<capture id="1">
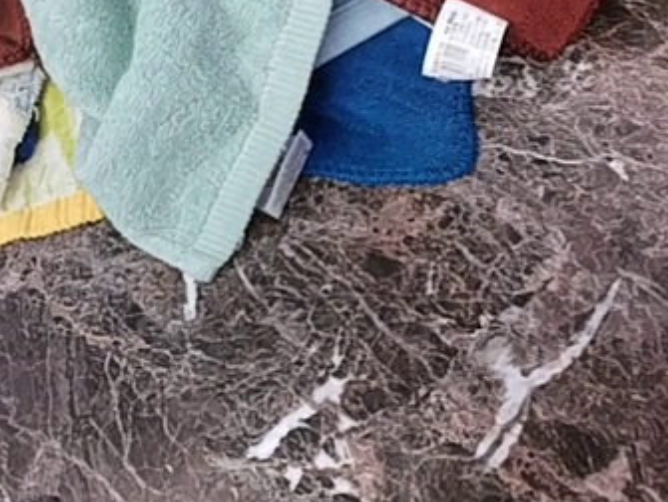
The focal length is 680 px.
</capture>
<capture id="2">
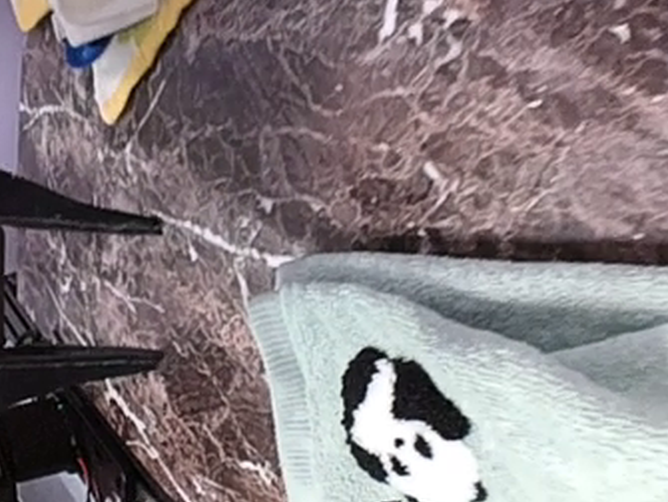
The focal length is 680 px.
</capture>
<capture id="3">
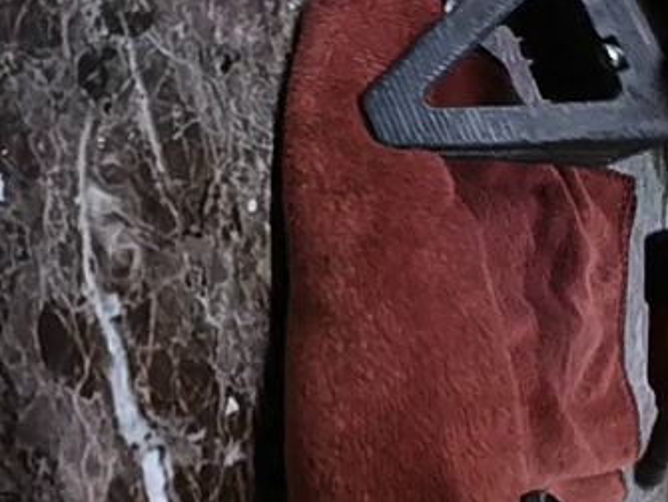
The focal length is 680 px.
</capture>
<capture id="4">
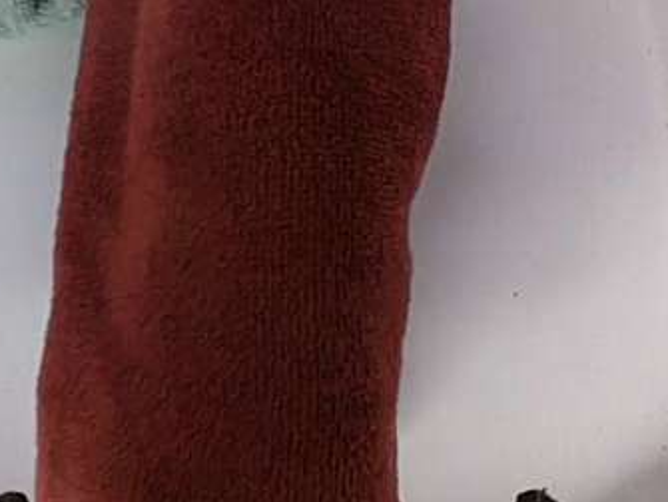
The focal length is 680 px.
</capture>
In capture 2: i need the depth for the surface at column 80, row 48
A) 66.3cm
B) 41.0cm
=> B) 41.0cm
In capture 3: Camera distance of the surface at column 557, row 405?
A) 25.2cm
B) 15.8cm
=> A) 25.2cm
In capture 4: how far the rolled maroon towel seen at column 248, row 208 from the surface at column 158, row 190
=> 1.5cm.
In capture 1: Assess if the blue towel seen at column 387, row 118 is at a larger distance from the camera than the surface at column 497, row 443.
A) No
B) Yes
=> B) Yes
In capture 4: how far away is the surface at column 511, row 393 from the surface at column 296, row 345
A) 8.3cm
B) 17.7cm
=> A) 8.3cm
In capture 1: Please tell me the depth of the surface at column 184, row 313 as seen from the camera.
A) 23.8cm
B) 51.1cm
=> A) 23.8cm
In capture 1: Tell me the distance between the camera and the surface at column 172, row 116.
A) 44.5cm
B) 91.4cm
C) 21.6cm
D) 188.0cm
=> C) 21.6cm
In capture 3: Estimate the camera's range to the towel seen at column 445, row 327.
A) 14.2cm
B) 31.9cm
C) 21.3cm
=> A) 14.2cm
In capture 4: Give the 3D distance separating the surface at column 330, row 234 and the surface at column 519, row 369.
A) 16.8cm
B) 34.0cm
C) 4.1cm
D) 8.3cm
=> D) 8.3cm
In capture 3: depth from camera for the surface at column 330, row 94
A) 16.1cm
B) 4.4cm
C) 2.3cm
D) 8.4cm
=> A) 16.1cm
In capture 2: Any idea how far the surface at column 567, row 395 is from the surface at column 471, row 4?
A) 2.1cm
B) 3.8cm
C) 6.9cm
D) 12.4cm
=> D) 12.4cm
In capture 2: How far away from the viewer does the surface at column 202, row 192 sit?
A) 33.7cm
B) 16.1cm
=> A) 33.7cm
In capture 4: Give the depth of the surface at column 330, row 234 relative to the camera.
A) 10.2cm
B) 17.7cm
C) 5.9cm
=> A) 10.2cm
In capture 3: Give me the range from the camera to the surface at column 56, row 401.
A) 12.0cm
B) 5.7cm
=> A) 12.0cm
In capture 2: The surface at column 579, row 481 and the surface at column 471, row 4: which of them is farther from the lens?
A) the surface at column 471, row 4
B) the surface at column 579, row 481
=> A) the surface at column 471, row 4
